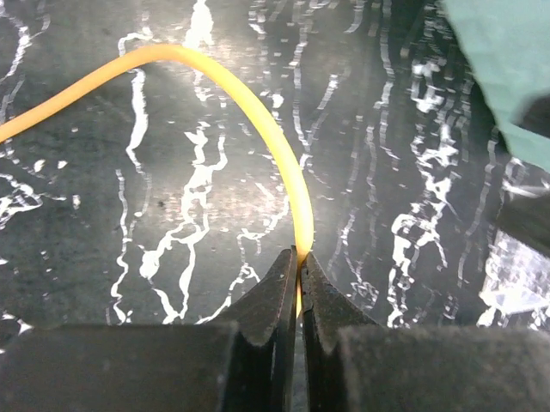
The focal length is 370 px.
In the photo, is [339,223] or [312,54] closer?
[312,54]

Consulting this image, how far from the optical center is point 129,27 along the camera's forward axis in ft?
0.73

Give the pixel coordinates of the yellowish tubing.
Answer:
(230, 81)

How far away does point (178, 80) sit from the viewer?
0.790 ft

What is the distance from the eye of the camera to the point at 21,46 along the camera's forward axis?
211 mm

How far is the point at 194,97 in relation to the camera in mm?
247

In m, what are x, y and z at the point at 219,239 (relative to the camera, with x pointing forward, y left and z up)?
(0.282, 0.041, -0.025)

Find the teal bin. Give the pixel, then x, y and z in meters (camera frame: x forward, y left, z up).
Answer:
(540, 60), at (0.233, -0.177, 0.097)

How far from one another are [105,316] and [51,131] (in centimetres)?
13.0

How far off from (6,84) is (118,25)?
0.07 meters

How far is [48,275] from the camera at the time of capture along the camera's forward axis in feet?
0.82

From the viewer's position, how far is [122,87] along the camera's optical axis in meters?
0.23

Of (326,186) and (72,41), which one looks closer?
(72,41)

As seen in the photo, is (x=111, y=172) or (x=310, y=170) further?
(x=310, y=170)

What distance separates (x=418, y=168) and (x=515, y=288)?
0.23 metres

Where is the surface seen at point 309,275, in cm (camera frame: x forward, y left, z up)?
(10.7, -1.0, -2.0)

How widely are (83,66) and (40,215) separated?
3.72 inches

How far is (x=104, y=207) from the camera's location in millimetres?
249

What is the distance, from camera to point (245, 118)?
0.26 metres
